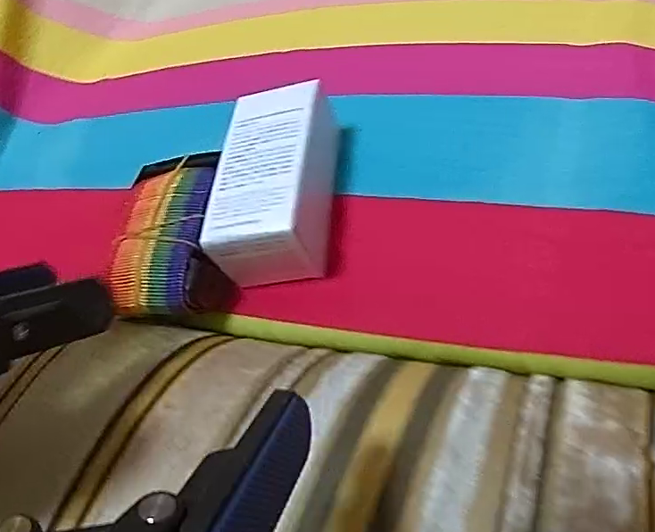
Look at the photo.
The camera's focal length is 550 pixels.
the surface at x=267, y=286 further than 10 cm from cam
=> yes
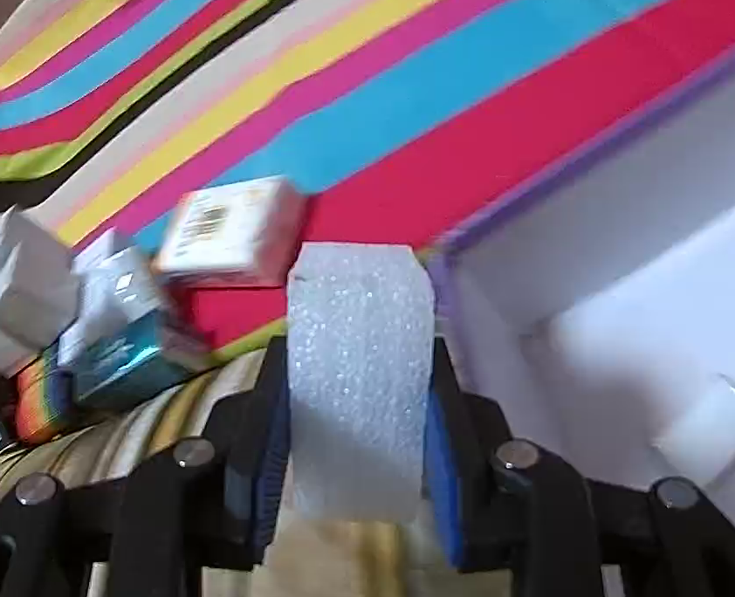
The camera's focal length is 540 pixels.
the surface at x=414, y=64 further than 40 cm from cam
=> no
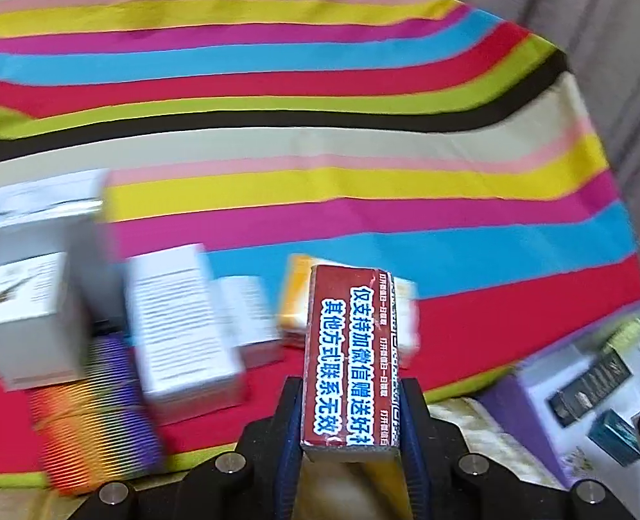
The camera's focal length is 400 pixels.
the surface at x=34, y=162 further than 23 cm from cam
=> yes
